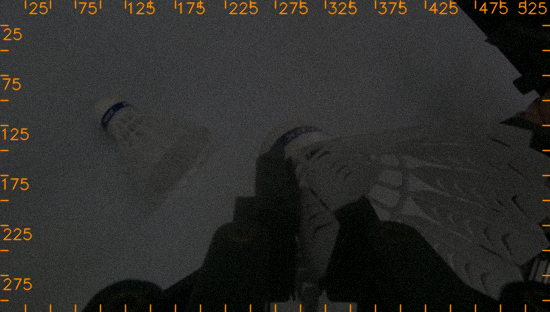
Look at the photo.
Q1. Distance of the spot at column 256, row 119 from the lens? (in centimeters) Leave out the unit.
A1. 30.5

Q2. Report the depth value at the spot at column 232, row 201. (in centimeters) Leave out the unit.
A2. 27.4

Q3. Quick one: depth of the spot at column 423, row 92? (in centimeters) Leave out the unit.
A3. 40.0

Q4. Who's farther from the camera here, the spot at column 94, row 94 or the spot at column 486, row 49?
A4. spot at column 486, row 49

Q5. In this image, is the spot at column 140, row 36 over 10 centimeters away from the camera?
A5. yes

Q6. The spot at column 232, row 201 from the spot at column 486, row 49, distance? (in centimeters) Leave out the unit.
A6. 41.7

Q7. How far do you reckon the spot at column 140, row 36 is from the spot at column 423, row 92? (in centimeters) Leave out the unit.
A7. 30.4

